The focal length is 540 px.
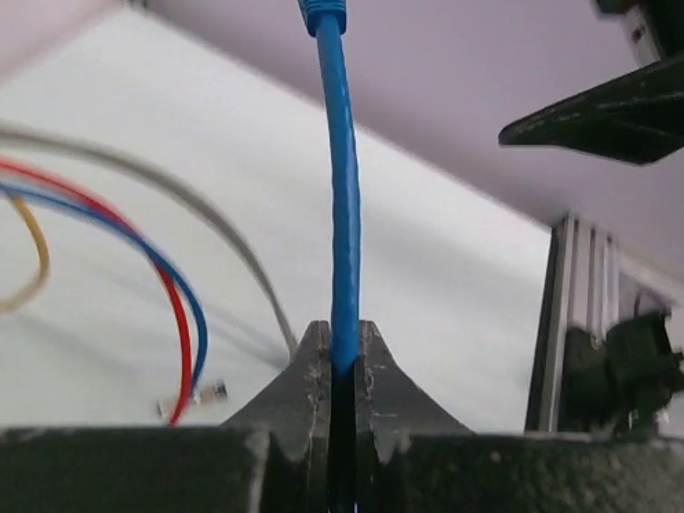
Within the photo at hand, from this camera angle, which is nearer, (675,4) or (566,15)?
(675,4)

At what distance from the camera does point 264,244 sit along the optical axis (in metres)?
0.61

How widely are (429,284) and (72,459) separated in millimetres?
634

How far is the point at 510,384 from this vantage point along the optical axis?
607 mm

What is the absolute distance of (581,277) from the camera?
74.7 cm

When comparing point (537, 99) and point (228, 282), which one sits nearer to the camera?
point (228, 282)

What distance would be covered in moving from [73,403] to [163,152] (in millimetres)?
311

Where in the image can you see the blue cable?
(346, 184)

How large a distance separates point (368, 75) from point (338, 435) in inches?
29.21

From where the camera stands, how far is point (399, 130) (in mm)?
824

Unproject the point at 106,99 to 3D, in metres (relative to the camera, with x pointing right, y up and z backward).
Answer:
(-0.284, 0.189, -0.657)

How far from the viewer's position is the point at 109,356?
0.48m

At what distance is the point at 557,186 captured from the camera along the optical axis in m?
0.80

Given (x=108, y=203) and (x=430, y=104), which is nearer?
(x=108, y=203)

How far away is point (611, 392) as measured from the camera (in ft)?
1.83

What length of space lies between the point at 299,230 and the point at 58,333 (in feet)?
0.91

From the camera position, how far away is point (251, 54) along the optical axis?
32.23 inches

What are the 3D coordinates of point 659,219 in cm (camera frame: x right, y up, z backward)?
(46.9, 5.4, -78.3)
